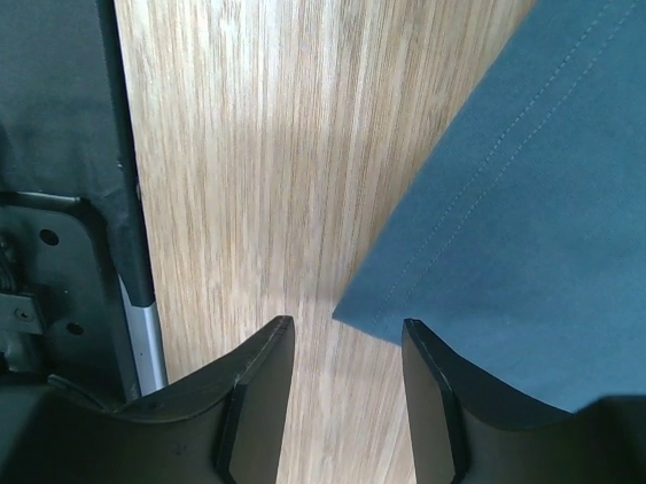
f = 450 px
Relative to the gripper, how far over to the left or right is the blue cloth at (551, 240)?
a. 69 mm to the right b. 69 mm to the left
a
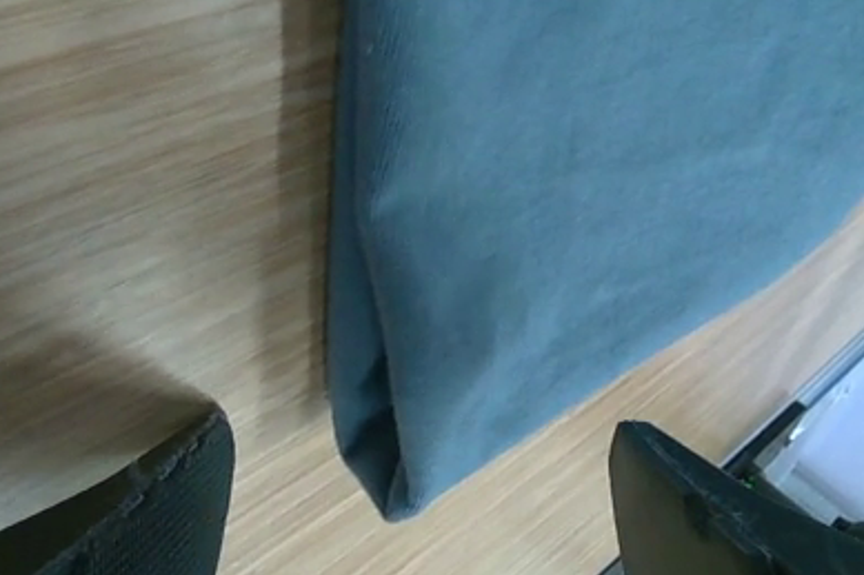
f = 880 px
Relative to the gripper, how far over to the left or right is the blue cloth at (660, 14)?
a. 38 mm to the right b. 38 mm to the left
a
